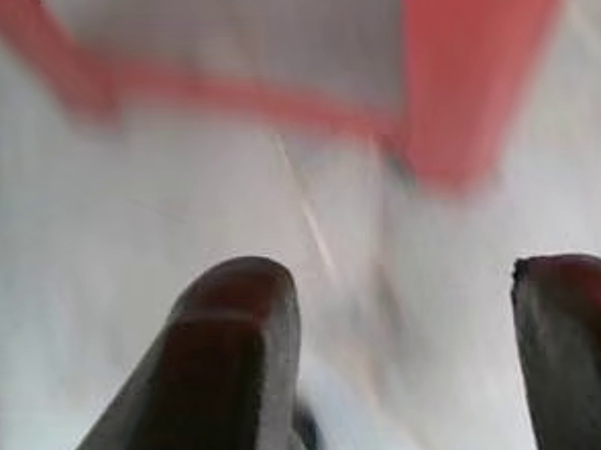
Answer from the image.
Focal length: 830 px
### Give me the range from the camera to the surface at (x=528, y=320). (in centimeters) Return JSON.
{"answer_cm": 9.3}

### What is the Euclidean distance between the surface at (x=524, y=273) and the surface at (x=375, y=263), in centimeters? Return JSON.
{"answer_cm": 54.2}

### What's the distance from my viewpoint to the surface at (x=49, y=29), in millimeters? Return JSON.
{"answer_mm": 501}

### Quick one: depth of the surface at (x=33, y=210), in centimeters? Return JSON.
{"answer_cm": 65.7}

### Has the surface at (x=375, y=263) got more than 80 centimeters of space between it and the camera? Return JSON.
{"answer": false}

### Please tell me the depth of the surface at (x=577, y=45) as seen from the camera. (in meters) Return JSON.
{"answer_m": 0.621}

